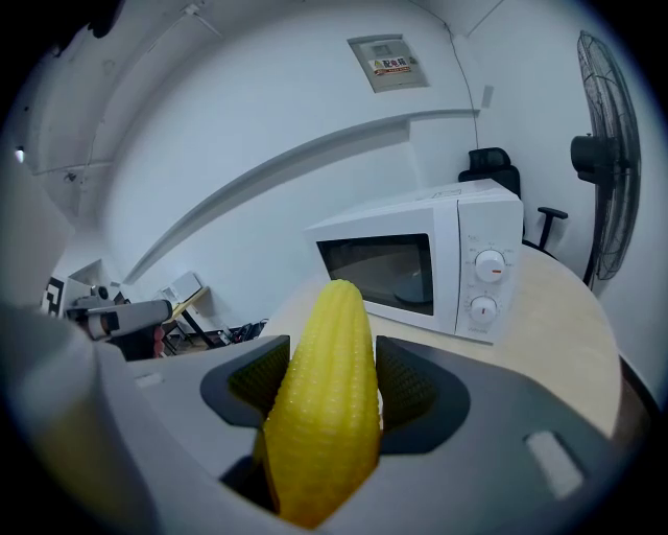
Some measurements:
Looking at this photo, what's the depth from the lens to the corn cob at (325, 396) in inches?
~2.3 inches

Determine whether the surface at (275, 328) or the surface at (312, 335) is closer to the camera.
The surface at (312, 335)

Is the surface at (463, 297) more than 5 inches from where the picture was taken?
Yes

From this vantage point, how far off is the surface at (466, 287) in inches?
~7.5 inches

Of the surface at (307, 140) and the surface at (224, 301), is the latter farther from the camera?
Yes

